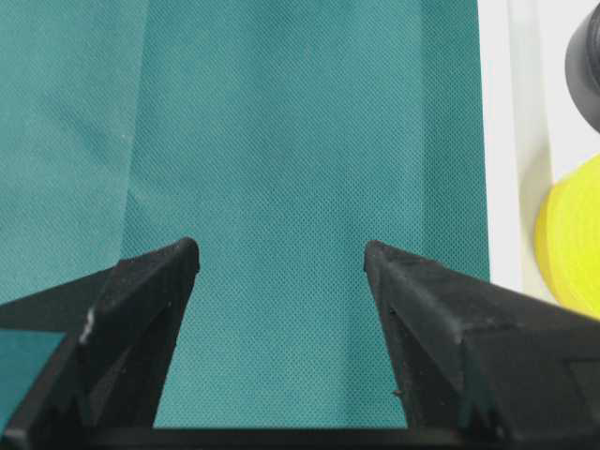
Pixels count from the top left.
> Does the point at (x=58, y=105) fall at a range of less than 4.7 inches from the camera?
No
> depth of the point at (x=352, y=241)
Answer in inches.
9.6 inches
> Judging by depth only, is the point at (x=411, y=420) nearer to the viewer than the point at (x=358, y=402)?
Yes
> what is distance of the point at (x=536, y=268) to the camera
Answer in inches.
9.6 inches
> Estimate depth: the point at (x=438, y=323). Answer in inches.
4.1 inches
> How far is the point at (x=109, y=58) from me, looking through this camera in inches?
10.1 inches
